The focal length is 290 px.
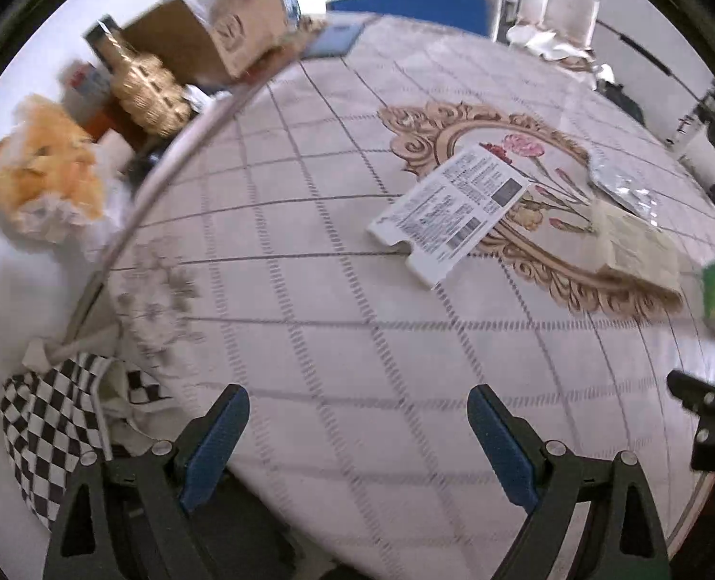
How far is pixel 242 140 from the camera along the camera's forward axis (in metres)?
0.305

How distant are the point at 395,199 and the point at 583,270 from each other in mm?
181

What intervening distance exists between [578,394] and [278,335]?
0.247 m

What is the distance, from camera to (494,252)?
0.220 meters

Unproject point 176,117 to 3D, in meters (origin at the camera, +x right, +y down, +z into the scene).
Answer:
(-0.257, -0.250, 0.307)

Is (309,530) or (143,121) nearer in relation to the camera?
(309,530)

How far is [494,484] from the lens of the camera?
0.164 meters

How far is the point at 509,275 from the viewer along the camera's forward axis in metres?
0.212

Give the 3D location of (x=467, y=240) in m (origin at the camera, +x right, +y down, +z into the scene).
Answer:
(0.089, -0.041, 0.225)

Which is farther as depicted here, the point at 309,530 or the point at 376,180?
the point at 376,180

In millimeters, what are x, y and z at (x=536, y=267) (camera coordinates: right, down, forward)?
(147, -20, 210)

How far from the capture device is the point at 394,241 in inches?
9.18

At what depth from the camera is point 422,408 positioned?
19.1 cm

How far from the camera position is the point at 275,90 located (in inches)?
13.13

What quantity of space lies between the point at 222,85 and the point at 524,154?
16.25 inches

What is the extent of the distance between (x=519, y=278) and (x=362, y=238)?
0.132 metres

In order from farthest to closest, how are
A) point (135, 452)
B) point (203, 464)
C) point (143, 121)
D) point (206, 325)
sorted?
1. point (135, 452)
2. point (143, 121)
3. point (206, 325)
4. point (203, 464)

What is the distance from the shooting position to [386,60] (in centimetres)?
32.9

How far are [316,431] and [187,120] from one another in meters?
0.432

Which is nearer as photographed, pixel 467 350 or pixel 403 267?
pixel 467 350

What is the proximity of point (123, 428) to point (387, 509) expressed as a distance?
23.86 inches

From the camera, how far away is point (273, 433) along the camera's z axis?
0.650 ft

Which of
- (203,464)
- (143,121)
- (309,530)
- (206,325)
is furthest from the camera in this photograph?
(143,121)
